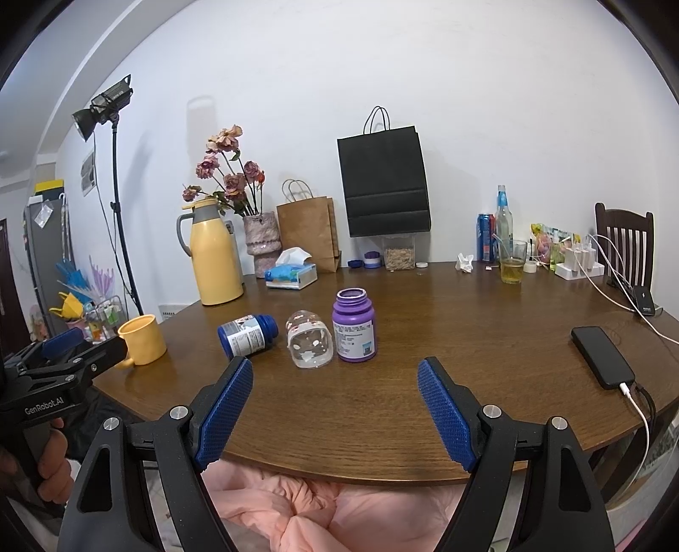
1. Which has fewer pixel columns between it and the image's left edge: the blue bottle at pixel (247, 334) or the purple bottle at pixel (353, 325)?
The blue bottle
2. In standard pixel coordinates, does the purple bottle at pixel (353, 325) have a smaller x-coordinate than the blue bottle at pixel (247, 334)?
No
